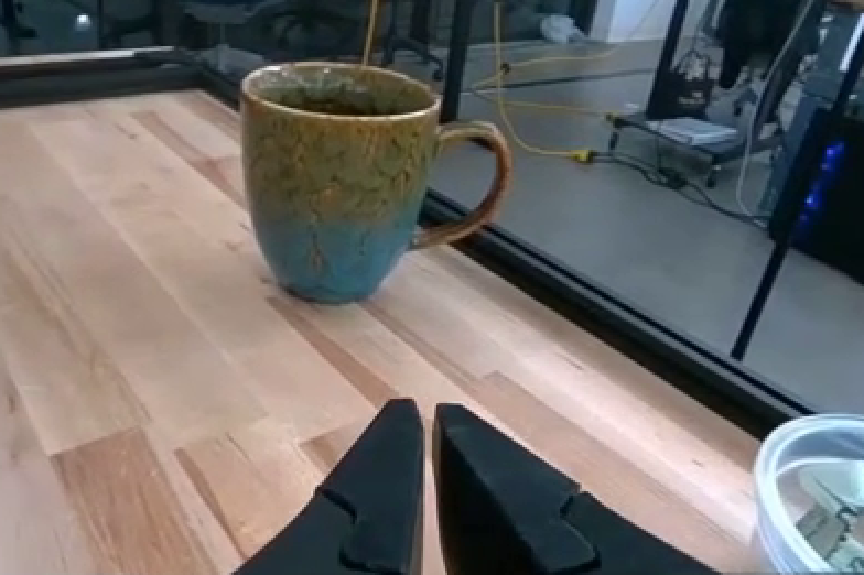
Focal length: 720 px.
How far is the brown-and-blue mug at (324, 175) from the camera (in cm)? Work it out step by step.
Actual size ≈ 11.3 cm
Endpoints: (253, 220), (440, 104)
Apparent size = √((440 − 253)² + (220 − 104)²) = 220 px
Distance from the camera = focal length × actual size ÷ apparent size = 720 × 11.3 ÷ 220 = 37.0 cm
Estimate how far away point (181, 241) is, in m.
0.452
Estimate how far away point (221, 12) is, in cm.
279.7
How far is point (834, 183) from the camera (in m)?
2.425
